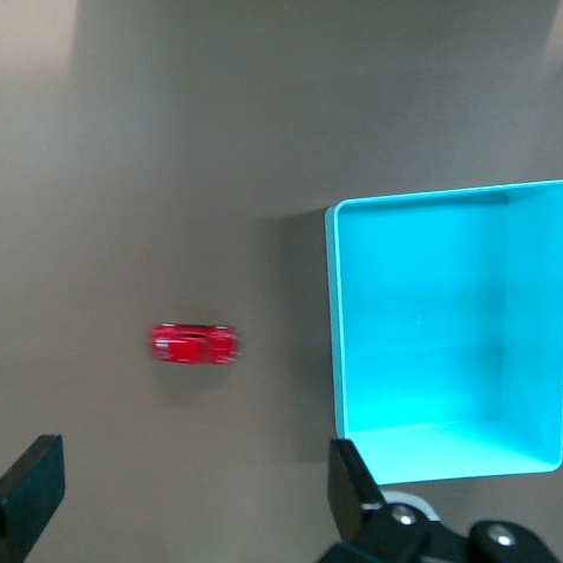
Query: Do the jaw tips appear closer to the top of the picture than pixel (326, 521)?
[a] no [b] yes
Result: b
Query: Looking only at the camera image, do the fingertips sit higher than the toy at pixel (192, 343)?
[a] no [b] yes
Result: a
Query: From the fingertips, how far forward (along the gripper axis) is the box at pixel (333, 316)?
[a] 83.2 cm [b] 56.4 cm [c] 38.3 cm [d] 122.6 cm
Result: c
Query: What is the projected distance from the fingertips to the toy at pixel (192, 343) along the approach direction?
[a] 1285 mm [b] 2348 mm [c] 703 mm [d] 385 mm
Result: d
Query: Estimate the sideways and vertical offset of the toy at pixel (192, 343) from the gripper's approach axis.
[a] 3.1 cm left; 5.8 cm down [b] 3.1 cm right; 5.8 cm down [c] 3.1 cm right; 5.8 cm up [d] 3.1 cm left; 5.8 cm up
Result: a
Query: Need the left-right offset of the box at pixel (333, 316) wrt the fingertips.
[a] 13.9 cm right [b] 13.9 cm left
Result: a
